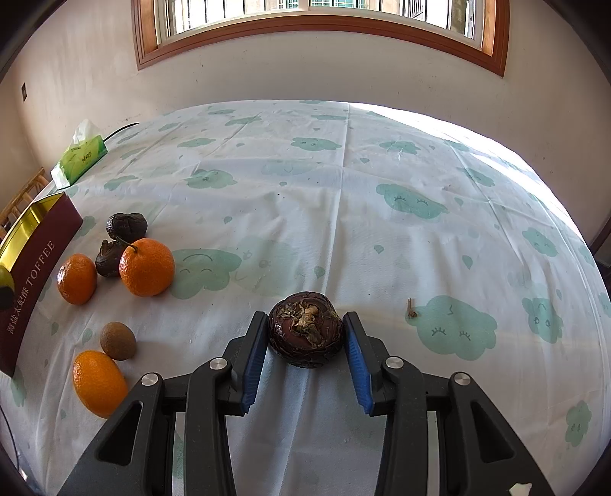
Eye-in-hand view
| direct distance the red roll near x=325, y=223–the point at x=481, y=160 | Not in frame. |
| nearer the camera, the point at x=228, y=213 or the point at x=379, y=136 | The point at x=228, y=213. |
| the point at x=156, y=307 → the dark wrinkled fruit near x=306, y=329 length | 10.3 cm. |
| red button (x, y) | Not in frame. |
